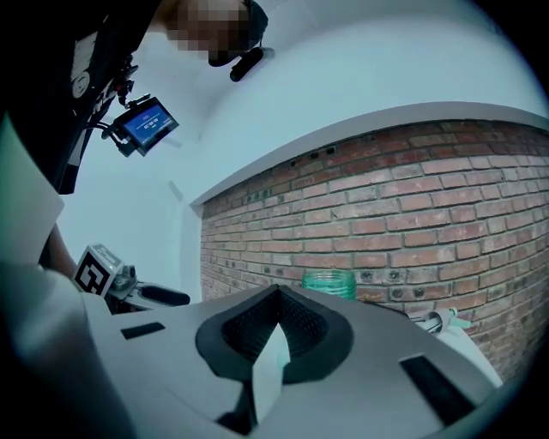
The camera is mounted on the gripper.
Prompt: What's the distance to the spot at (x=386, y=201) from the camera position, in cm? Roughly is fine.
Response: 37 cm from the camera.

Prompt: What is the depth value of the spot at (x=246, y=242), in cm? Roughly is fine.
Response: Maybe 76 cm.

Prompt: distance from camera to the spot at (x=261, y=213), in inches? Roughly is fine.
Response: Looks like 28 in.

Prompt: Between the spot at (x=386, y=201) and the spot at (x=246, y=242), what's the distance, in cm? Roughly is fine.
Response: Approximately 71 cm.

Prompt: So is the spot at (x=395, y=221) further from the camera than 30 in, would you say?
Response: no

